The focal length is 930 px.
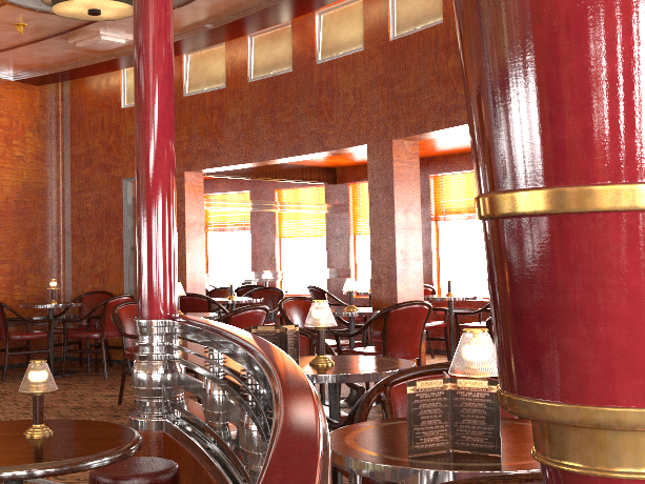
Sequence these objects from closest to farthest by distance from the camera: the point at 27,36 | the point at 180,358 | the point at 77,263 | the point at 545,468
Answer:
the point at 545,468, the point at 180,358, the point at 27,36, the point at 77,263

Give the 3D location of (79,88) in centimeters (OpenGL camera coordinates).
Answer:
(-282, 178, -1061)

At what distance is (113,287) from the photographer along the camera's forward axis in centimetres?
1030

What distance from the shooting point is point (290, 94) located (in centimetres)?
850

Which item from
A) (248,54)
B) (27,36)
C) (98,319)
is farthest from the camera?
(98,319)

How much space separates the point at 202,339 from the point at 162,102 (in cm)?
132

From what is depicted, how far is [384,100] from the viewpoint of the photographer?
24.6 ft

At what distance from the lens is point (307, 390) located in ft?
6.37

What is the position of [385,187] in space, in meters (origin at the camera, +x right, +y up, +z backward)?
(0.50, 0.44, -7.51)

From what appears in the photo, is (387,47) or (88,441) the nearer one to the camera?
(88,441)

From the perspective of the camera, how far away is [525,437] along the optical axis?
7.27 feet

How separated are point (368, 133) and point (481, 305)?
3.41 metres

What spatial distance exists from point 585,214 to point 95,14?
6.63 meters

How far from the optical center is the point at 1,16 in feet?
24.8

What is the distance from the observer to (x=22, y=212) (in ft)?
33.3

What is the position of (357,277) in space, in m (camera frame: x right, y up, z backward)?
(0.43, -0.44, -11.76)

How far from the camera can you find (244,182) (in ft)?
34.6

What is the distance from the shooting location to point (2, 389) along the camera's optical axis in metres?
8.33

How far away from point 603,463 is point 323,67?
24.8ft

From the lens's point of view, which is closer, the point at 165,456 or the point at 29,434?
the point at 29,434

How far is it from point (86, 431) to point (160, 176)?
172 centimetres

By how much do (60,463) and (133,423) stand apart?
188 centimetres
